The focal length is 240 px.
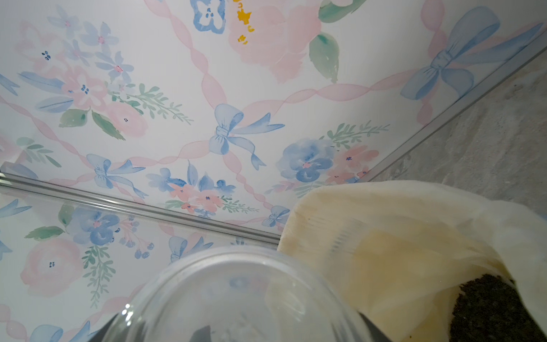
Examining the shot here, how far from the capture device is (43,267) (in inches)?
22.23

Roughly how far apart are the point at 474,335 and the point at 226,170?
542mm

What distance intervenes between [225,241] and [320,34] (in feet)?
2.217

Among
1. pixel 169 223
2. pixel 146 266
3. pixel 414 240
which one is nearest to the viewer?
pixel 414 240

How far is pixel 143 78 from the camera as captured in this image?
458mm

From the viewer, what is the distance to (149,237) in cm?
74.2

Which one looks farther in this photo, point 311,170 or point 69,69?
point 311,170

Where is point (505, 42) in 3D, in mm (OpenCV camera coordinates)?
(356, -184, 440)

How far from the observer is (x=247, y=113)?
52.4cm

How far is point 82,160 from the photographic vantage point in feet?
2.031

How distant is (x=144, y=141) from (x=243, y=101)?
10.84 inches

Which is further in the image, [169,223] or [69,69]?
[169,223]

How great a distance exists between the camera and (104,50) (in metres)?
0.418

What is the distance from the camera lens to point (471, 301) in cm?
37.0

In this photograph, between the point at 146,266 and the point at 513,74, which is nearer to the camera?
the point at 513,74

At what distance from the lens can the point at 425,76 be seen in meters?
0.476

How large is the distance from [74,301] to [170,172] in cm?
40.4

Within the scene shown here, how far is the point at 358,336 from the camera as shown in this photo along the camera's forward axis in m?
0.074

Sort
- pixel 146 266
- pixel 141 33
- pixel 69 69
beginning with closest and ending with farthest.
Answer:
pixel 141 33
pixel 69 69
pixel 146 266

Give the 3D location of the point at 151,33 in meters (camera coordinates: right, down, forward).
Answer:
(-0.209, -0.217, 0.402)

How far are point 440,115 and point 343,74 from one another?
223 mm

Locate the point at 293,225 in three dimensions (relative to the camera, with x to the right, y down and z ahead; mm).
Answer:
(22, 64, 301)

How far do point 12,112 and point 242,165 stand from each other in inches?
21.81
